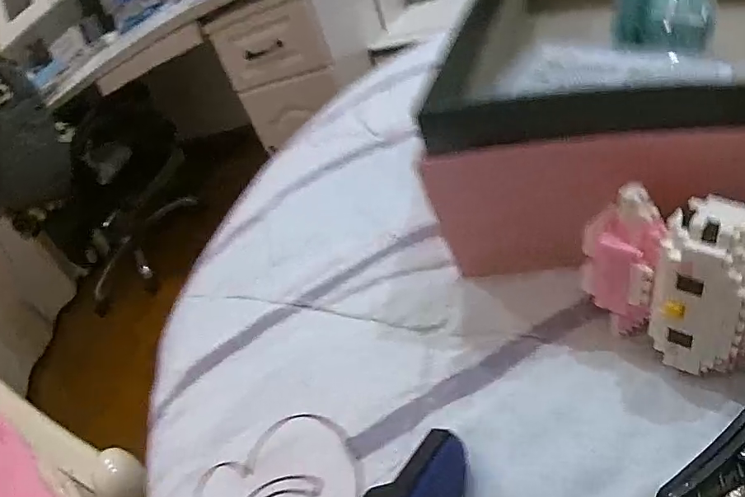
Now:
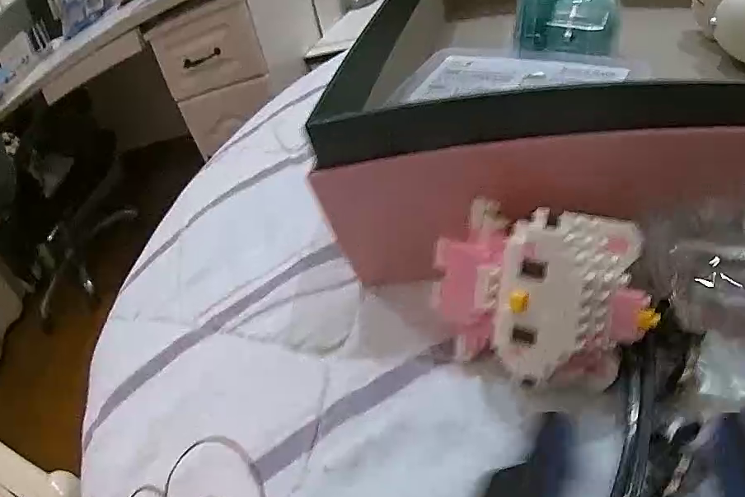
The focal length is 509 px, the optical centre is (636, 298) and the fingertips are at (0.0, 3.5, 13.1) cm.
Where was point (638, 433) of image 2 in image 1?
out of view
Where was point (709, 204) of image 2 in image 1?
out of view
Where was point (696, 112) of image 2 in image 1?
out of view
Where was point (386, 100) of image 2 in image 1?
[485, 90]
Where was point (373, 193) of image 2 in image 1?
[481, 181]
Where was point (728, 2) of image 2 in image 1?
out of view
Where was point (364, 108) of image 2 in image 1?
[472, 98]
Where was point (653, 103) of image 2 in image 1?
out of view
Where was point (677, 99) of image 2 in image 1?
out of view
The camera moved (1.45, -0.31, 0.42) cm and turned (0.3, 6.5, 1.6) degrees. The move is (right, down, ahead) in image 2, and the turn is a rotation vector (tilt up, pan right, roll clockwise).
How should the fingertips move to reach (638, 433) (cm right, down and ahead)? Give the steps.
In image 1: out of view, so can't triangulate
Depth by eye ≈ 11.2 cm
Right of the camera = (x - centre x) × depth / focal length = (638 - 636) × 11.2 / 509 = 0.0 cm
Down from the camera = (y - centre y) × depth / focal length = (433 - 298) × 11.2 / 509 = 3.0 cm
Offset = (right, down, depth) - fingertips = (0.0, 3.0, 11.2) - (0.0, 3.5, 13.1) = (0.0, -0.5, -1.9) cm
Between the fingers? yes
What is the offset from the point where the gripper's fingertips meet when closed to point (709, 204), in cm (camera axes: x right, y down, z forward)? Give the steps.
In image 1: out of view, so can't triangulate
Depth by eye ≈ 13.8 cm
Right of the camera = (x - centre x) × depth / focal length = (709 - 636) × 13.8 / 509 = 2.0 cm
Down from the camera = (y - centre y) × depth / focal length = (204 - 298) × 13.8 / 509 = -2.5 cm
Offset = (right, down, depth) - fingertips = (2.0, -2.5, 13.8) - (0.0, 3.5, 13.1) = (2.0, -6.0, 0.7) cm
Between the fingers? no
